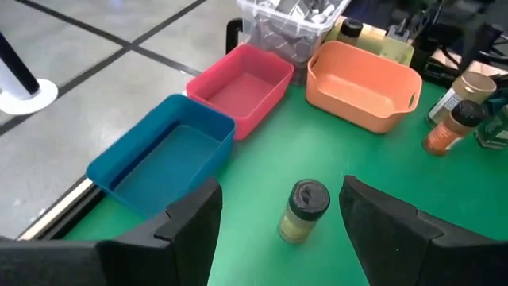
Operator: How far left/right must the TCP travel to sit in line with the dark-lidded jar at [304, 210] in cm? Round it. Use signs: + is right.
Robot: 4
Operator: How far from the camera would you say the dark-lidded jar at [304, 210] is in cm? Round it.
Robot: 28
